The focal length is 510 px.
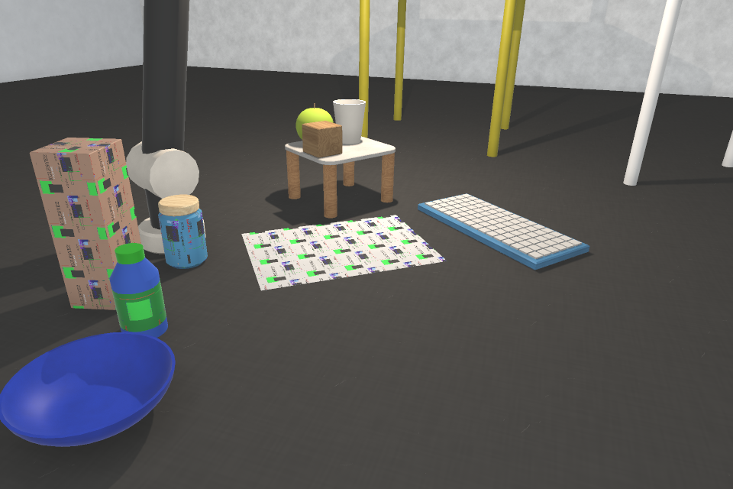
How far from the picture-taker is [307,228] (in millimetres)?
922

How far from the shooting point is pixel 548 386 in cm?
54.5

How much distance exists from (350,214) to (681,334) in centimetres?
58.1

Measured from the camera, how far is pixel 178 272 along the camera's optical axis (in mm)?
765

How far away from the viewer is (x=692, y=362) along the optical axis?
1.922 feet

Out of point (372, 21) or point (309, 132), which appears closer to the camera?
point (309, 132)

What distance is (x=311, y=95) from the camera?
2.314 meters

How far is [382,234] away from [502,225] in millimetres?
217

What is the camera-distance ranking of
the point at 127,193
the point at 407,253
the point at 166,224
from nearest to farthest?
the point at 127,193 < the point at 166,224 < the point at 407,253

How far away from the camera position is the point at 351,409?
0.509 m

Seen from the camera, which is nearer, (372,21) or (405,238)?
(405,238)

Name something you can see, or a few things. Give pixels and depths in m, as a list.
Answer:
- bottle (137,292): 0.579 m
- keyboard (505,231): 0.884 m

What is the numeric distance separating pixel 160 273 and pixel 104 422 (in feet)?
1.026

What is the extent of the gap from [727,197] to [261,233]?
100.8 centimetres

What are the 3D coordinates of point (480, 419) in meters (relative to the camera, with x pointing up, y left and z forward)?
(-0.172, -0.113, 0.500)

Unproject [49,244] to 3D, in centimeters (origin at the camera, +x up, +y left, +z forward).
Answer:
(-0.1, 52.9, 84.5)

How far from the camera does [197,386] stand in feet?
1.761

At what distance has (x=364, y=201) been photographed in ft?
3.475
